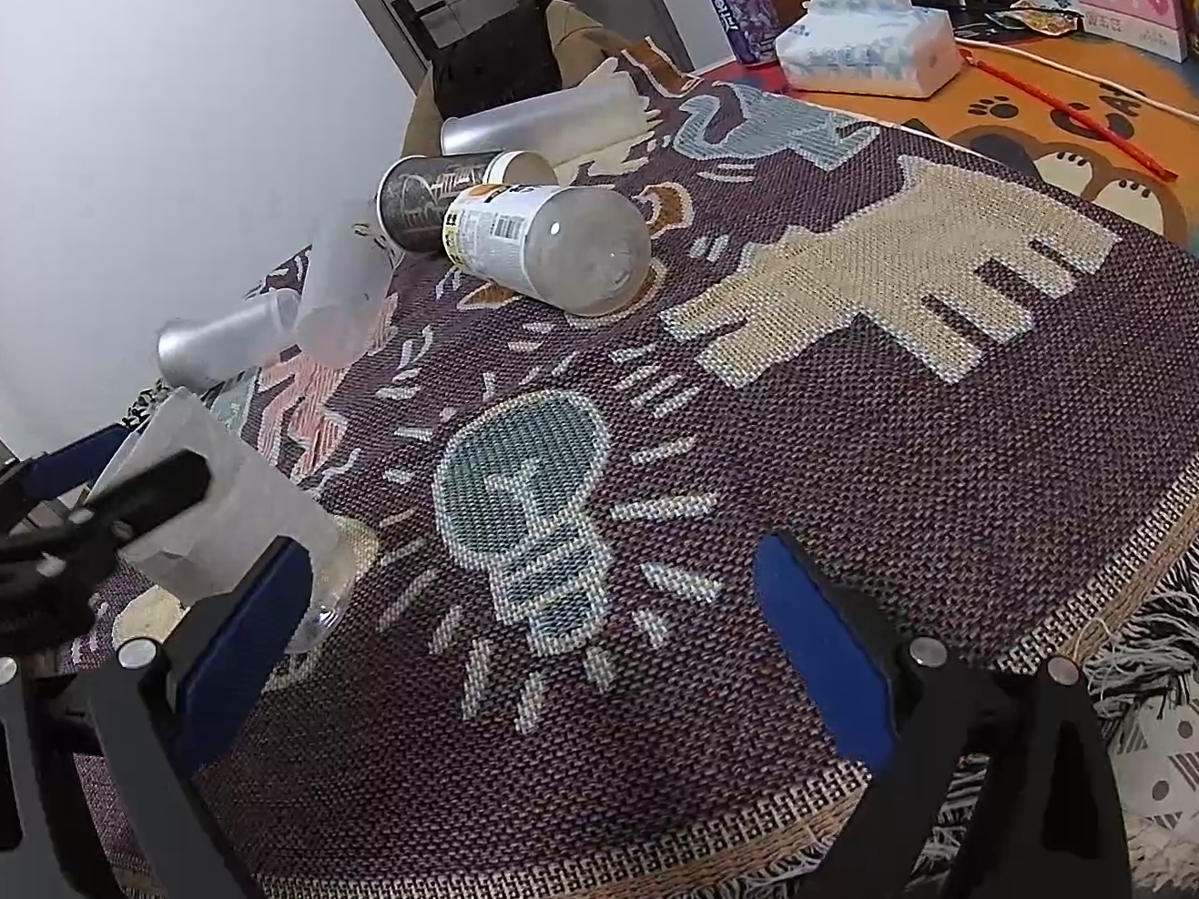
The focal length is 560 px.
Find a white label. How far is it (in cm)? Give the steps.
Position in the image: (486, 222)
Opposite edges: (489, 278), (506, 186)
Size in the image = sqrt((506 - 489)**2 + (278 - 186)**2) = 94 px
Actual size ~ 5.2 cm
Distance from the camera = focal length * actual size / size in the image = 560 * 5.2 / 94 = 31.0 cm
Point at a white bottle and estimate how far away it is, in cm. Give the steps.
Position in the image: (567, 247)
Opposite edges: (544, 301), (549, 186)
Size in the image = sqrt((549 - 544)**2 + (301 - 186)**2) = 115 px
Actual size ~ 5.7 cm
Distance from the camera = focal length * actual size / size in the image = 560 * 5.7 / 115 = 27.8 cm
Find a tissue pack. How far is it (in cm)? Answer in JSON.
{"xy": [860, 37], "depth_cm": 30.8}
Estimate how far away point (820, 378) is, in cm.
17.9
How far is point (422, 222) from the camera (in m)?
0.417
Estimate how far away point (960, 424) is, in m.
0.135
